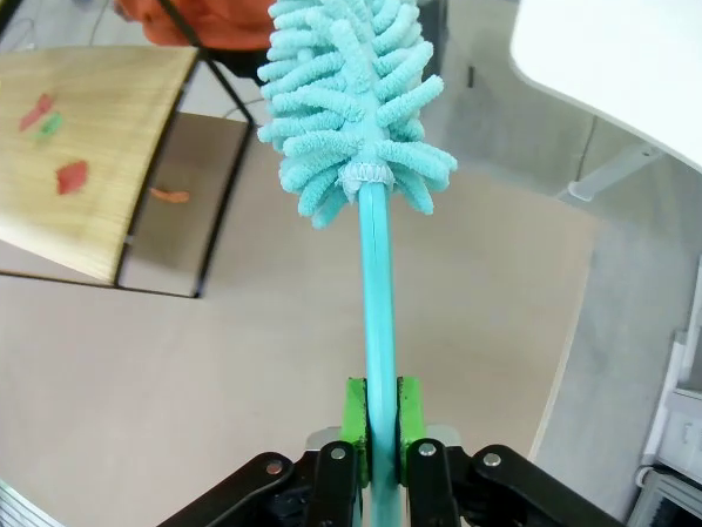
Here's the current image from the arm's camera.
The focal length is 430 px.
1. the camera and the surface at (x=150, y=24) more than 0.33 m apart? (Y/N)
Y
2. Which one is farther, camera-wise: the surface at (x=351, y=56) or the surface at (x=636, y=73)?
The surface at (x=636, y=73)
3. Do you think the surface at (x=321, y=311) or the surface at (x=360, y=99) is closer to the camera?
The surface at (x=360, y=99)
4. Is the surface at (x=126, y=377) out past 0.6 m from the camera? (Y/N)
N
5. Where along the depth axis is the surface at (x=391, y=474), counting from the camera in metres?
0.119 m
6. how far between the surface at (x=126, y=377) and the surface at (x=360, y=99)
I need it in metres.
0.446 m
